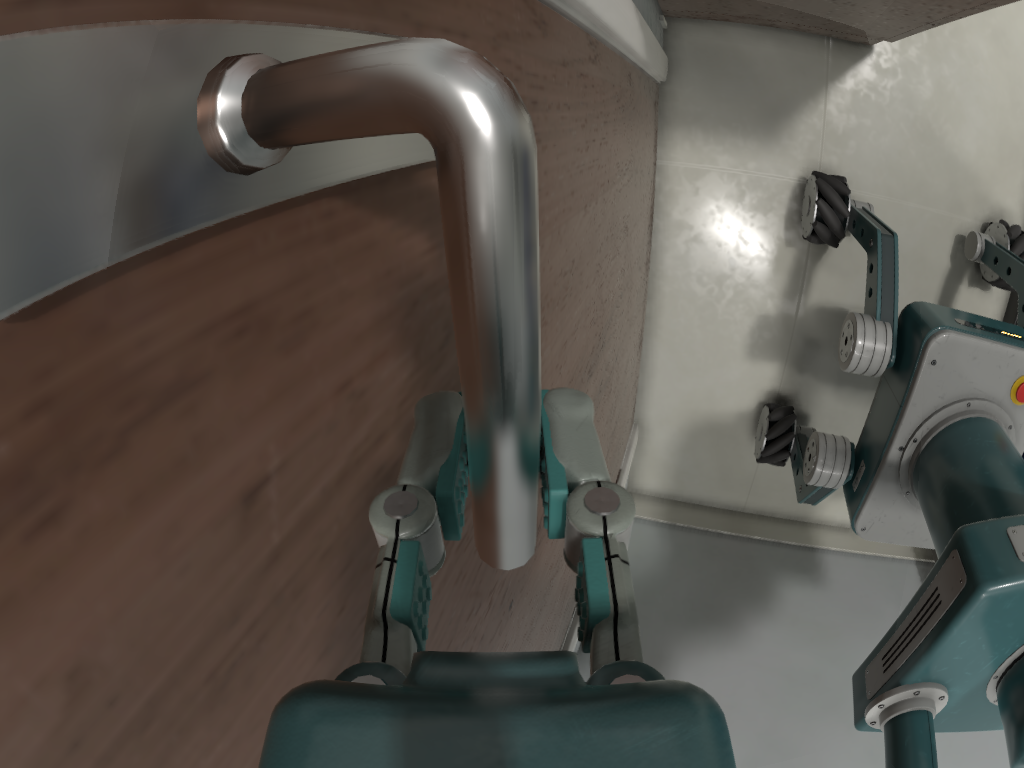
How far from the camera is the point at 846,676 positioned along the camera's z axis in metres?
0.82

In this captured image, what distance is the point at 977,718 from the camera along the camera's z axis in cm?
31.7

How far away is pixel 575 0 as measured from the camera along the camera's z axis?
263 millimetres

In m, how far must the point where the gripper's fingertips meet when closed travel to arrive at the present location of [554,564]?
0.45

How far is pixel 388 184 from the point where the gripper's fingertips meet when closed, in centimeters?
8.7

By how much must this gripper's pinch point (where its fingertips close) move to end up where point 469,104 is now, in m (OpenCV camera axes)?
(-0.004, -0.053, -0.054)

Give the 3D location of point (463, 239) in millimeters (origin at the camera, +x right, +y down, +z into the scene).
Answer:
(-7, -22, 77)

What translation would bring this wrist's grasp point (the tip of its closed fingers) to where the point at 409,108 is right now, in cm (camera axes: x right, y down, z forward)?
(-1.3, -5.5, -5.1)

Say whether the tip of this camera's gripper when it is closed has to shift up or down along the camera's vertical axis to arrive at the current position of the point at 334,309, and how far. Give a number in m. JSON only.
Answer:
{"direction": "up", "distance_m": 0.034}

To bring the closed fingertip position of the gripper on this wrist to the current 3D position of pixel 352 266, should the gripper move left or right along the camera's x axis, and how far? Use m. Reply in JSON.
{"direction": "left", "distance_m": 0.043}

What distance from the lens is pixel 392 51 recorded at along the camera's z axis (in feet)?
0.22

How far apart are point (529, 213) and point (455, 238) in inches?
0.47

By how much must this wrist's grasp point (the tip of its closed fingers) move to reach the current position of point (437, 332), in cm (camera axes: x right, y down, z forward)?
(-2.7, -3.4, 7.8)

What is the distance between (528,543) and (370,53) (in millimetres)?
114

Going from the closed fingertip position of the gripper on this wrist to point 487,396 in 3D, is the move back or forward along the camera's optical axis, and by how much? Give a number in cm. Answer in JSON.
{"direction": "back", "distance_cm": 2.8}

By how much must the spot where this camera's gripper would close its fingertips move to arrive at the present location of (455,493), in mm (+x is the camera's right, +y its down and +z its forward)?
(-9, 7, -20)

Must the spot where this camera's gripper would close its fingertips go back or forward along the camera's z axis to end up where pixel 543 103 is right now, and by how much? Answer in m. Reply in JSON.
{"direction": "forward", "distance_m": 0.148}

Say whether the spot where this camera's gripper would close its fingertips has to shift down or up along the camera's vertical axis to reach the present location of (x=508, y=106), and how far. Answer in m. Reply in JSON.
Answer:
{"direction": "up", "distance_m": 0.054}

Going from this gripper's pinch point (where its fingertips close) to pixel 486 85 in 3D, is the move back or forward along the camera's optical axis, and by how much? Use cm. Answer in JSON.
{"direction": "back", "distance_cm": 5.4}
